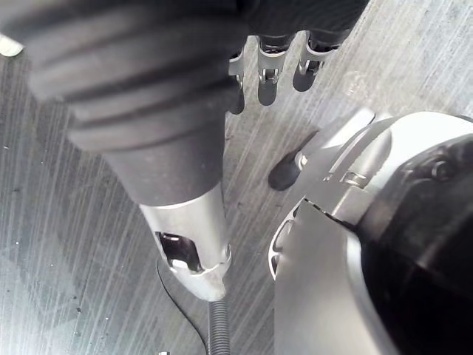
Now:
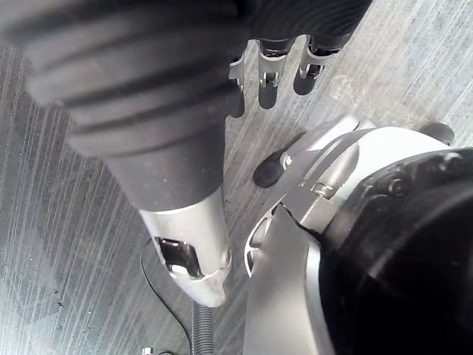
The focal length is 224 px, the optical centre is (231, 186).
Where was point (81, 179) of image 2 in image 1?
[99, 185]
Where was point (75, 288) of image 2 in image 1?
[93, 294]
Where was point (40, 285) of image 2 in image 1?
[59, 291]
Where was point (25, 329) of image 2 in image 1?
[45, 335]
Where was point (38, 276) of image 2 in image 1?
[58, 282]
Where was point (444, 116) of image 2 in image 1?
[465, 108]
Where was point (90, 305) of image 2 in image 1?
[107, 310]
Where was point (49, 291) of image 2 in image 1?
[69, 297]
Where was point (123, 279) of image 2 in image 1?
[139, 284]
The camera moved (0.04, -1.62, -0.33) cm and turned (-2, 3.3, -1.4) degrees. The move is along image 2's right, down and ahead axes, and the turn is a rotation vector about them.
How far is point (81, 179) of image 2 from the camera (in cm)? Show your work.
Match in image 1: (99, 185)
Lens distortion: small
With the camera's turn undone = (99, 185) rotated by (2, -3.3, 1.4) degrees = (81, 173)
Parallax in y = 173 - 179 = -6 px, too small to triangulate
Depth ~ 67.7 cm
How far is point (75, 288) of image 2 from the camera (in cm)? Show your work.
Match in image 1: (93, 294)
Lens distortion: small
With the camera's turn undone = (93, 294) rotated by (2, -3.3, 1.4) degrees = (74, 285)
Parallax in y = 285 - 288 = -3 px, too small to triangulate
Depth ~ 79.9 cm
